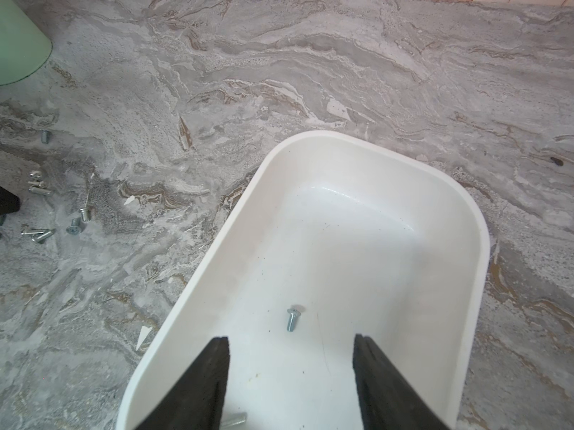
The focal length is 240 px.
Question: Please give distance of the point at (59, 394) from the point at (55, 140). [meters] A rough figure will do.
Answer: 0.28

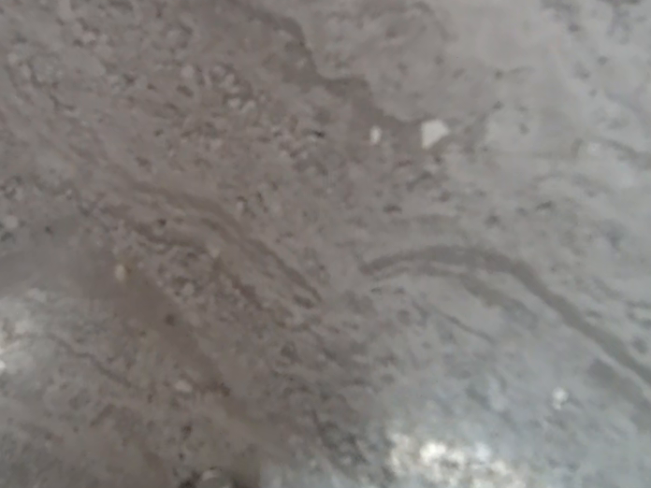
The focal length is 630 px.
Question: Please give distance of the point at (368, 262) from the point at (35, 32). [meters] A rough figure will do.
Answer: 0.05

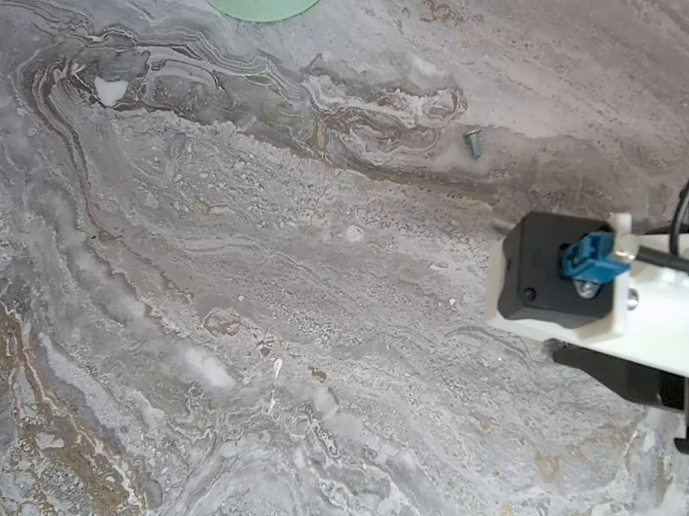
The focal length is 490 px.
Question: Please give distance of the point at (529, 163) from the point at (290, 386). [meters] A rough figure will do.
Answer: 0.19

